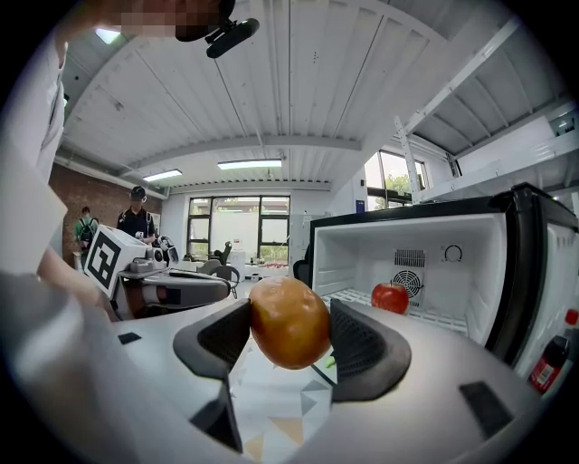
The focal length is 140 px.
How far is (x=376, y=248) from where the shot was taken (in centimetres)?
40.1

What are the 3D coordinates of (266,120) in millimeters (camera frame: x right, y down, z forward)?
(-343, -1605, 1637)

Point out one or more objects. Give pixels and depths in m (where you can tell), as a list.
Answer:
- cola bottle (551, 354)
- red apple (389, 298): 0.213 m

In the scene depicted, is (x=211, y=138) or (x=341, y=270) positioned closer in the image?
(x=341, y=270)

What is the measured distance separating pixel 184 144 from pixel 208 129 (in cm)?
71.6

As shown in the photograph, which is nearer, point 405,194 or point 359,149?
point 359,149

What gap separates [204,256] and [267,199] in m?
2.64

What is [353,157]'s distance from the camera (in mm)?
2366

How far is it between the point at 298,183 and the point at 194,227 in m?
3.50

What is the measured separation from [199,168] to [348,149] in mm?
3328

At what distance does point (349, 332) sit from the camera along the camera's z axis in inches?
2.99

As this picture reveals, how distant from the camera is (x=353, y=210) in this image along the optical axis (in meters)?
3.89

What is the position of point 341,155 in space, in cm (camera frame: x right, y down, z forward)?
(103.1, -153.4, 245.7)

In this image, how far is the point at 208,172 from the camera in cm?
311.0

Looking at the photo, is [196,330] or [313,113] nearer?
[196,330]

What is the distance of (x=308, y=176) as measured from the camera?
346.9 cm

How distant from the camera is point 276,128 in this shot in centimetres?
181.1

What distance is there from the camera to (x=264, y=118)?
1.60 metres
